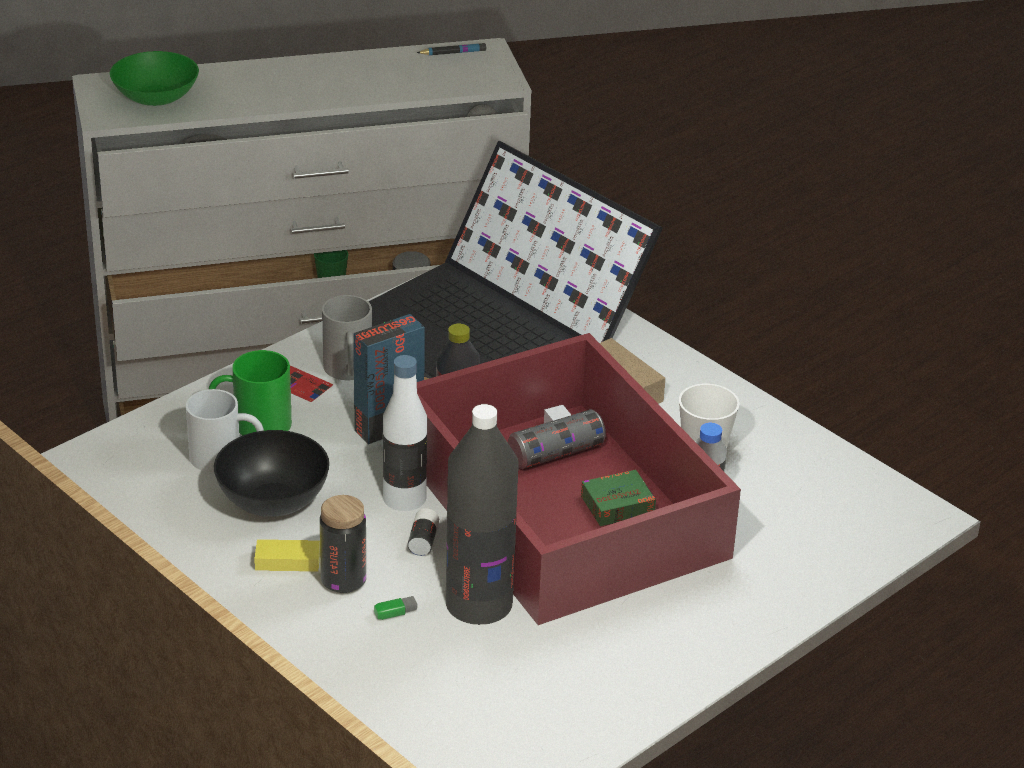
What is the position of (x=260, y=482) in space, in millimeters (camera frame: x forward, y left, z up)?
(3108, 349, -137)

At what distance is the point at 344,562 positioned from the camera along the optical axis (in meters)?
2.897

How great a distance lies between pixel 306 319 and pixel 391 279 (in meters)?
0.182

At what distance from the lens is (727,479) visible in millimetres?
2961

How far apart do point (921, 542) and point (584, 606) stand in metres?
0.489

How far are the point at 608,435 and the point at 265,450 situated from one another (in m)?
0.494

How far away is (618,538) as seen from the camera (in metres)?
2.880

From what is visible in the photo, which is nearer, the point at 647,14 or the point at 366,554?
the point at 366,554

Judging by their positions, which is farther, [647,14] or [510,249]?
[647,14]

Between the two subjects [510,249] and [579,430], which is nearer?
[579,430]

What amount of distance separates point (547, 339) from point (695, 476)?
46.3 centimetres

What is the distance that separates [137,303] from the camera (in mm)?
4200

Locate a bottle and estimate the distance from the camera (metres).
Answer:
(481, 522), 2.793 metres

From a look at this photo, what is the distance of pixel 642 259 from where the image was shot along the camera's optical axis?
3.345m

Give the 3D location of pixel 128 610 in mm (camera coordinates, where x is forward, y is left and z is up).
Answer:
(2771, 475, -280)

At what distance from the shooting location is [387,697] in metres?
2.781

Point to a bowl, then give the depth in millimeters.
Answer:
[271, 471], 3119 millimeters

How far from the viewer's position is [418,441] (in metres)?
3.013

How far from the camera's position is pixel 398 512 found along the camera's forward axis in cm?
307.3
